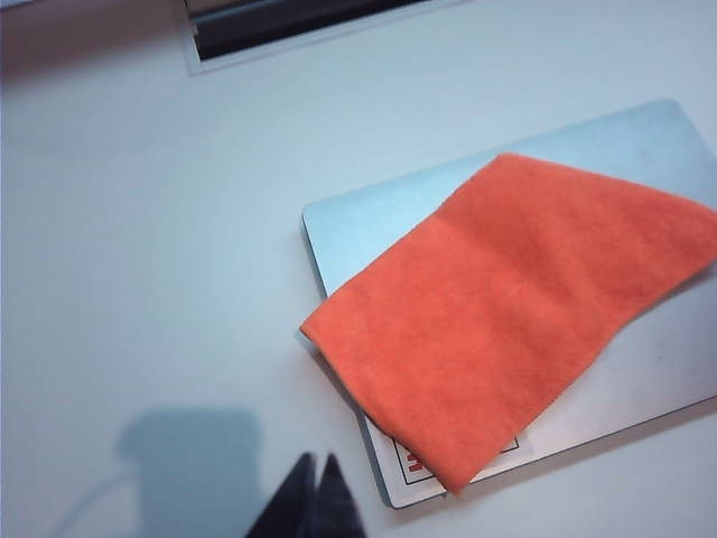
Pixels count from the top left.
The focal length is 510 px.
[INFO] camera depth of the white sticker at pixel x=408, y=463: 327 millimetres
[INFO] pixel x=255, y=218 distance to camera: 424 millimetres
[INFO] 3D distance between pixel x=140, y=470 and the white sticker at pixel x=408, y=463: 185 millimetres
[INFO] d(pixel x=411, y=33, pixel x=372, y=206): 207 millimetres
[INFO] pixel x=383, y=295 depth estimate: 360 millimetres
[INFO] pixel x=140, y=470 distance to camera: 352 millimetres
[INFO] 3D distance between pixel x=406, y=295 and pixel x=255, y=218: 149 millimetres
